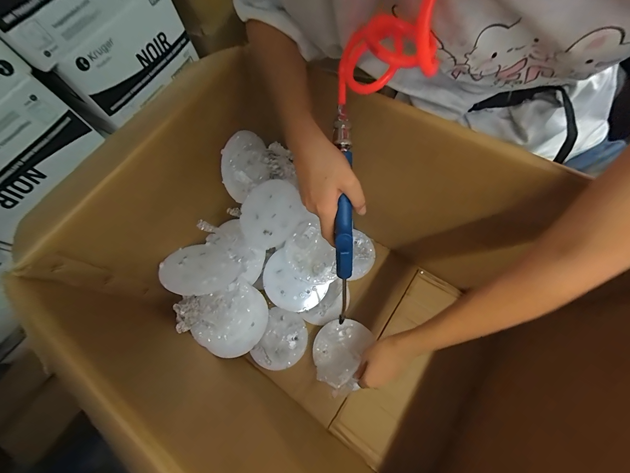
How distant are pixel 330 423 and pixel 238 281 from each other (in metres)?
0.336

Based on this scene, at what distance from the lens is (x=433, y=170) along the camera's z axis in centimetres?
38.4

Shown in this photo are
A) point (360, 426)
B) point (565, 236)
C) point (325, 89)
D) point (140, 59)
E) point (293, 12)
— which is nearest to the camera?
point (565, 236)

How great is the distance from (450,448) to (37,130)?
1.216 metres

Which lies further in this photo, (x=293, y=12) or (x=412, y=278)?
(x=412, y=278)

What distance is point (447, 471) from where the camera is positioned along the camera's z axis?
0.474m

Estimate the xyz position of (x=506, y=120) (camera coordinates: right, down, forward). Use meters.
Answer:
(0.273, -0.166, 0.387)

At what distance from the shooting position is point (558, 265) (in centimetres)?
25.1

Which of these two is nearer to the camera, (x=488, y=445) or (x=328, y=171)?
(x=328, y=171)

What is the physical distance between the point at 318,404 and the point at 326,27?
628mm

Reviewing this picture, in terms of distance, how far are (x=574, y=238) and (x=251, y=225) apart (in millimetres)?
423

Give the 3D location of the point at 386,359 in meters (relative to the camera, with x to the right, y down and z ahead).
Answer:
(0.100, 0.172, 0.380)

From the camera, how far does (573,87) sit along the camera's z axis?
36.1 centimetres

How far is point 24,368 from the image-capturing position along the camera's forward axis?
977 millimetres

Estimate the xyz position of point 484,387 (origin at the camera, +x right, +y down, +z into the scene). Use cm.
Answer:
(32.7, 29.1, 52.4)

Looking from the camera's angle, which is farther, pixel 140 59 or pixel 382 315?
pixel 140 59

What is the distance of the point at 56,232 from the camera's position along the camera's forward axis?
12.17 inches

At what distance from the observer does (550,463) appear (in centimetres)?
38.7

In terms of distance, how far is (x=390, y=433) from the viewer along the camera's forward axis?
0.519m

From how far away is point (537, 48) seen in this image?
10.10 inches

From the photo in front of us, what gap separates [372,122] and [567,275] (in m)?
0.282

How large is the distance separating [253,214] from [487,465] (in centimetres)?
56.9

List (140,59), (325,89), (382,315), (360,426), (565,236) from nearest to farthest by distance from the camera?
(565,236), (325,89), (360,426), (382,315), (140,59)
